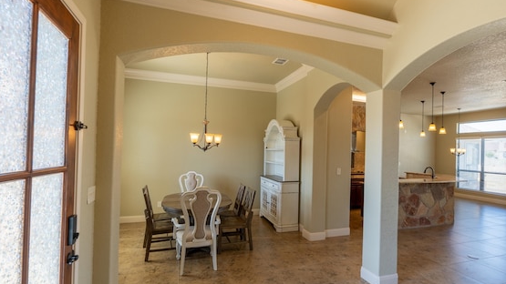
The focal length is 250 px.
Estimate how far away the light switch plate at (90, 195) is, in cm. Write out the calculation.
Edges: (91, 186), (90, 203)
Real size: about 13.7 cm
Size in pixels = sqrt((91 - 90)^2 + (203 - 186)^2) = 17 px
Depth = focal length * real size / size in pixels = 250 * 13.7 / 17 = 201.5 cm
